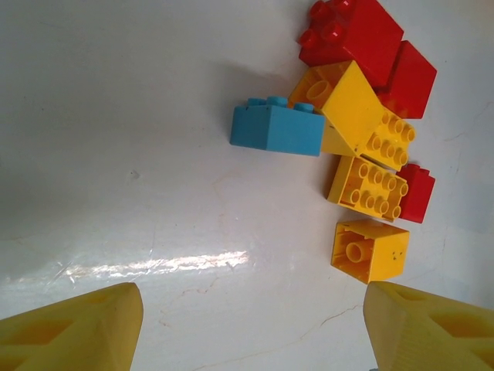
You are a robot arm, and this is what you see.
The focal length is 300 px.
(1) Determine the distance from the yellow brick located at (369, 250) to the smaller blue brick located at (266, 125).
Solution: Approx. 0.113 meters
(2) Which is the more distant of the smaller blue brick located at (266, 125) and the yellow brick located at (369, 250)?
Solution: The yellow brick
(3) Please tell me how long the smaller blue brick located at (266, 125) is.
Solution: Approx. 0.043 meters
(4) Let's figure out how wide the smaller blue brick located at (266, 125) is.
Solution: Approx. 0.024 meters
